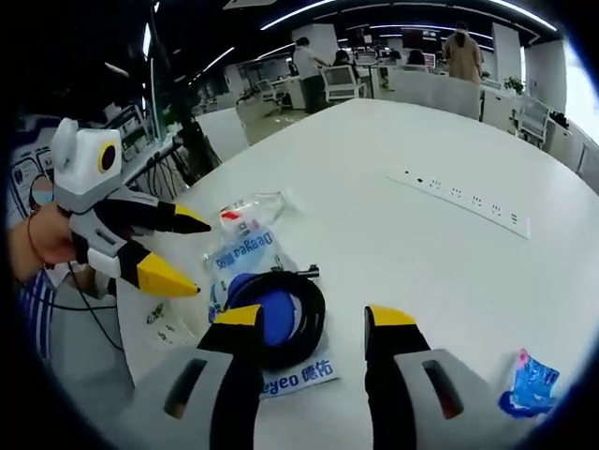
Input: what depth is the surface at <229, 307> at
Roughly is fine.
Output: Estimated at 20 centimeters.
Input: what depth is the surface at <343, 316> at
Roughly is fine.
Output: Estimated at 18 centimeters.
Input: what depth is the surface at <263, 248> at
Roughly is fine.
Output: Estimated at 26 centimeters.
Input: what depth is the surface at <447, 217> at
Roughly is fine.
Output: Estimated at 24 centimeters.
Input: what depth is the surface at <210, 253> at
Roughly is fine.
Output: Estimated at 27 centimeters.
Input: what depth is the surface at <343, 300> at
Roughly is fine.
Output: Estimated at 20 centimeters.
